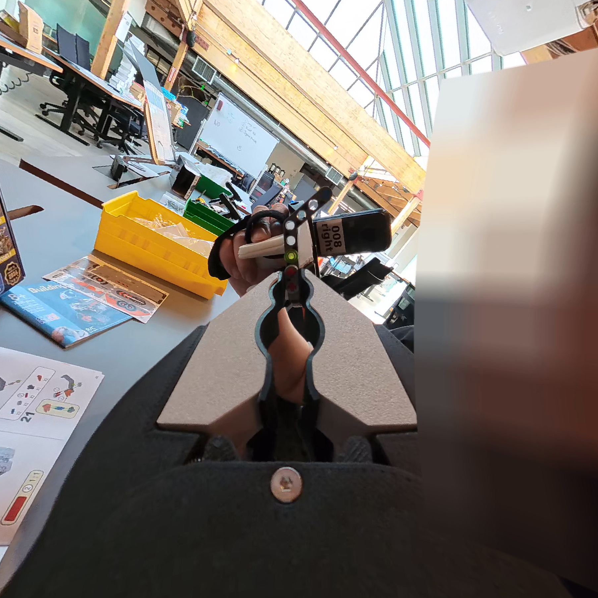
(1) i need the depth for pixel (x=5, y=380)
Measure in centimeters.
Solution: about 27.8 cm
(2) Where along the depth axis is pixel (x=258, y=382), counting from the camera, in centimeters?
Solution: about 7.5 cm
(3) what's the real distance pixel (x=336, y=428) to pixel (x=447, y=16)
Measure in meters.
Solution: about 7.436 m
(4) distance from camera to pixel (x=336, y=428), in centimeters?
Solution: about 6.9 cm
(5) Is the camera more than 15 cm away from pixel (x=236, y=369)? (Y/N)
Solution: N
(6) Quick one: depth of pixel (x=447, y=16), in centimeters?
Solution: about 481.4 cm
